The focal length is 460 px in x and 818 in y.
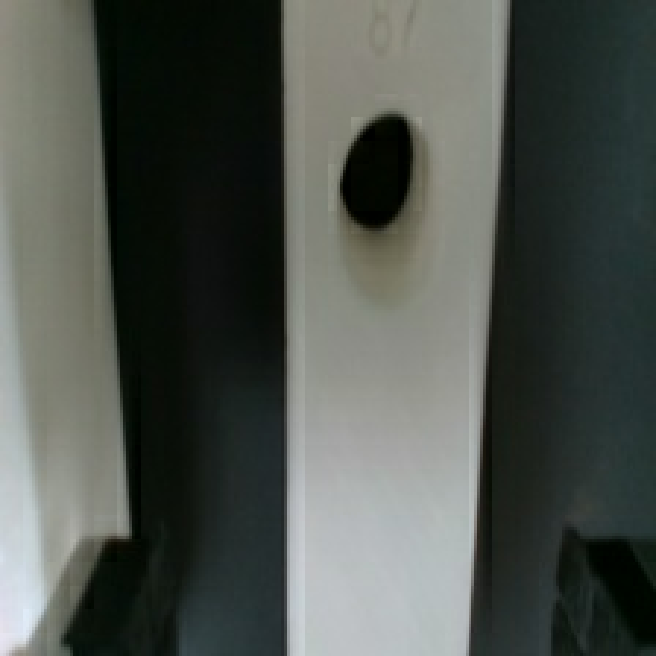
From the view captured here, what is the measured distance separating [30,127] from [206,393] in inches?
1.84

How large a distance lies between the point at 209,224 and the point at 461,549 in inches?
2.40

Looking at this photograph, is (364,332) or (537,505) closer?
(364,332)

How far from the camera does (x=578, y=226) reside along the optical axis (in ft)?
0.32

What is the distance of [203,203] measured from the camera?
0.317ft

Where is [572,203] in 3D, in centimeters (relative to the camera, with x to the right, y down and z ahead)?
(5.0, -1.4, 9.6)

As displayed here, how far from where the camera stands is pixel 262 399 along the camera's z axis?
10.4cm

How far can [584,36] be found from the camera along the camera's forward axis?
0.09 meters

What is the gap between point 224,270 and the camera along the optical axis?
3.89 inches

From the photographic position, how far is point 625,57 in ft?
0.30

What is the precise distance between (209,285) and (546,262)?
72mm

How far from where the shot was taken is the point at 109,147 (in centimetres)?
9.5

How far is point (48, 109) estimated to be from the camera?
6.7cm

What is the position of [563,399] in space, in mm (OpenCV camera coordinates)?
(51, 10, 103)

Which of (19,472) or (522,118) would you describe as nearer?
(19,472)

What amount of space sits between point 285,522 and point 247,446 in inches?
0.55

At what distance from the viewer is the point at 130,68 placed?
0.09m

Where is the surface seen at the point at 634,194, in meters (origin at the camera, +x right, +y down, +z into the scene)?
(0.062, -0.015, 0.096)

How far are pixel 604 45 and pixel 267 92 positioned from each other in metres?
0.07

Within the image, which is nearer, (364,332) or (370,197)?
(364,332)

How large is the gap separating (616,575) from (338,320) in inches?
1.98
